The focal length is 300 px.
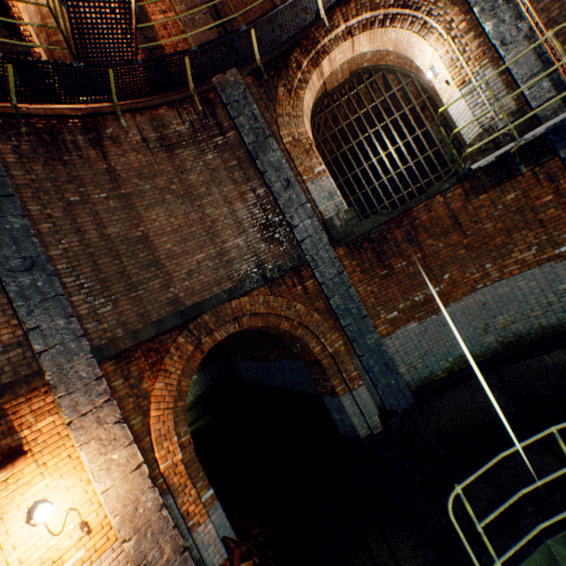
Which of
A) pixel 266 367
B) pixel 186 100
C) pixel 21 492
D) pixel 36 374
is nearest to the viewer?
pixel 21 492

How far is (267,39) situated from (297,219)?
4369mm

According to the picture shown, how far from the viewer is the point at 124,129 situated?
22.0ft

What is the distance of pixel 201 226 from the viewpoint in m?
6.86

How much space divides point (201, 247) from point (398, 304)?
491 centimetres

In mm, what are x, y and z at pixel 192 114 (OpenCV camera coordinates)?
(-2254, -4196, 7307)

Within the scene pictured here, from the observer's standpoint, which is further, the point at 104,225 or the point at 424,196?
the point at 424,196

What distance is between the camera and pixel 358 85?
34.4ft

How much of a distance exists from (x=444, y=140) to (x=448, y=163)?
3.17 meters

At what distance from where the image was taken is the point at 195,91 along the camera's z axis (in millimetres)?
7129

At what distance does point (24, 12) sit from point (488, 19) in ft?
33.0

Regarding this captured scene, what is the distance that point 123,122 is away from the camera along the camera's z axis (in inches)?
263

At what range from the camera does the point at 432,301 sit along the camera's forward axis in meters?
7.21

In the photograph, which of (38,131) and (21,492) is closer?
(21,492)

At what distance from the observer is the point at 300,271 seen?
23.9 ft

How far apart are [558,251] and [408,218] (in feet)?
9.95

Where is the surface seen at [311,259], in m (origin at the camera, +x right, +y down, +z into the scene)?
(0.68, -0.57, 7.14)

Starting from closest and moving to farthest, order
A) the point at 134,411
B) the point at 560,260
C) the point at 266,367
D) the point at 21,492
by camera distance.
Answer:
the point at 21,492
the point at 134,411
the point at 560,260
the point at 266,367

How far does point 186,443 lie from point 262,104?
311 inches

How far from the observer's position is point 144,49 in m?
7.04

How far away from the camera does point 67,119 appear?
20.3ft

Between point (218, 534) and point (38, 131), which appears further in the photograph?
point (38, 131)

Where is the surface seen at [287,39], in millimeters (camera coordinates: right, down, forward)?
(103, -6090, 7327)
